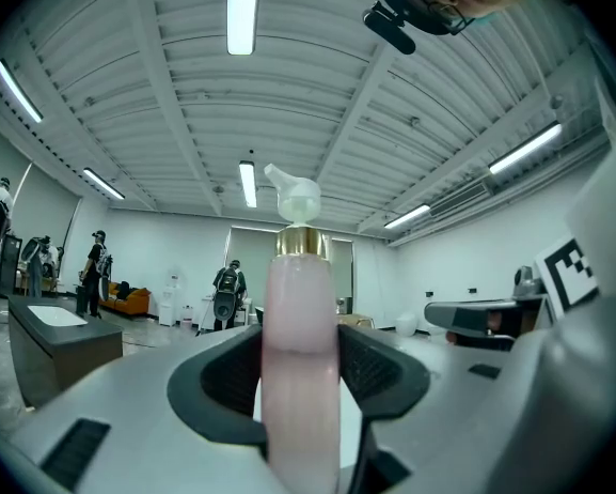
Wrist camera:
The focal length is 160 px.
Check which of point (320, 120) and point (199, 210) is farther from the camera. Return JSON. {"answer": "point (199, 210)"}
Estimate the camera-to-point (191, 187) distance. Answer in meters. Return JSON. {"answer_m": 2.86}
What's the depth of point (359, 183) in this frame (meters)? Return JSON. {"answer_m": 2.77}
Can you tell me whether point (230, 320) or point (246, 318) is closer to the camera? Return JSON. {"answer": "point (230, 320)"}
